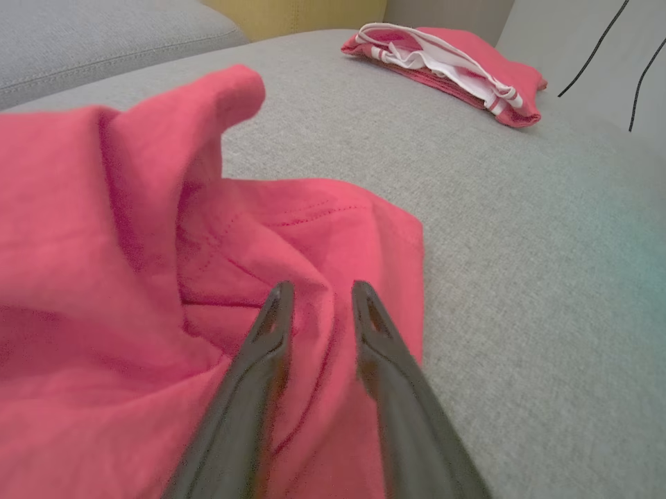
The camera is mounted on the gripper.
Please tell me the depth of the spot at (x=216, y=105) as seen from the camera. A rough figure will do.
10 centimeters.
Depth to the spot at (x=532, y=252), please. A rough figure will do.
19 centimeters.
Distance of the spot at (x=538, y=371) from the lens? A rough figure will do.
14 centimeters.
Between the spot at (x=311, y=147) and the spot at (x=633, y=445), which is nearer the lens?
The spot at (x=633, y=445).
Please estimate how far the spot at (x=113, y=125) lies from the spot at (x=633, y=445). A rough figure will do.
22 centimeters.
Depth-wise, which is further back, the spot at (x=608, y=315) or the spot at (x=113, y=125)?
The spot at (x=608, y=315).
